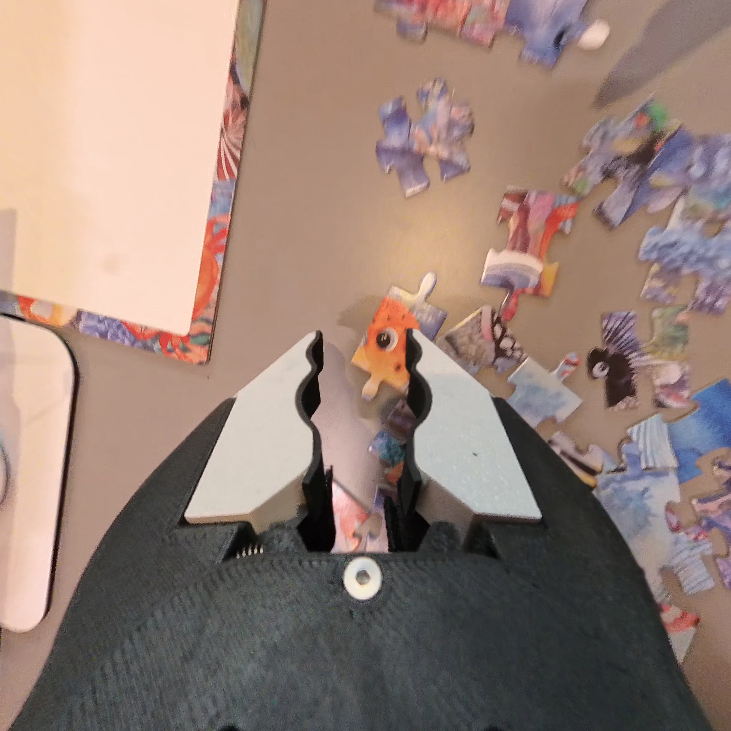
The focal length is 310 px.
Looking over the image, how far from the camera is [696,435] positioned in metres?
0.14

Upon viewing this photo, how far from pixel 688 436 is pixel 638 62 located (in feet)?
0.56

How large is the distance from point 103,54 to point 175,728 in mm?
303

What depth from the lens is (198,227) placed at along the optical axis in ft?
0.60

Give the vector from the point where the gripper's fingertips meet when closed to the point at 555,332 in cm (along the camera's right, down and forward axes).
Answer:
(9.5, -0.1, 0.1)

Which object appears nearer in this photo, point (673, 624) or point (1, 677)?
point (673, 624)

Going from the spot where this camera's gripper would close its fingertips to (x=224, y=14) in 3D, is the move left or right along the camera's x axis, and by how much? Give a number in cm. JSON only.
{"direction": "left", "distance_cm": 7.8}

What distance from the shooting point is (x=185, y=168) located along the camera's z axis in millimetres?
180

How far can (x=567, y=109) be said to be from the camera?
0.14 metres

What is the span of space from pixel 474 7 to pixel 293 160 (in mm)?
111

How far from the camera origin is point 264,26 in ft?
0.54

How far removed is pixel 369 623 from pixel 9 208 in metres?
0.32

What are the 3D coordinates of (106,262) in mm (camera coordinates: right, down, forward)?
(-165, -66, 195)

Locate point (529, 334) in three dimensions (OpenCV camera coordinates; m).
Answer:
(0.083, -0.016, 0.155)

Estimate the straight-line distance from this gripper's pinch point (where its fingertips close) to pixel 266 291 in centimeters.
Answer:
6.9

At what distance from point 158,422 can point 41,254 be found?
0.450 ft

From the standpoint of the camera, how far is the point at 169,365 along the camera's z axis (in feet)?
0.64

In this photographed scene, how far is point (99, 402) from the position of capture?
205mm

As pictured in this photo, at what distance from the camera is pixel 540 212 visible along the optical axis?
14.9 centimetres

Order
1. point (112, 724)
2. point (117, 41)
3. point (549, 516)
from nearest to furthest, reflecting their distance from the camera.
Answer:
point (112, 724) < point (549, 516) < point (117, 41)

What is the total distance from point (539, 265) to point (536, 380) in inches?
2.24

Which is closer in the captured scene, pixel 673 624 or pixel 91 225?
pixel 673 624

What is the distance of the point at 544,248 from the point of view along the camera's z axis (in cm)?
15.0

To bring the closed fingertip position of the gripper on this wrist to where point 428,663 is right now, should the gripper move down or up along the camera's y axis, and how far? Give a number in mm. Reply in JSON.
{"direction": "down", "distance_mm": 55}

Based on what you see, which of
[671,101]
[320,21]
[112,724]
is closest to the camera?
[112,724]

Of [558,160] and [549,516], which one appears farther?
[558,160]

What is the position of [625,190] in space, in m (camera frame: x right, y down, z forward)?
(0.120, -0.081, 0.142)
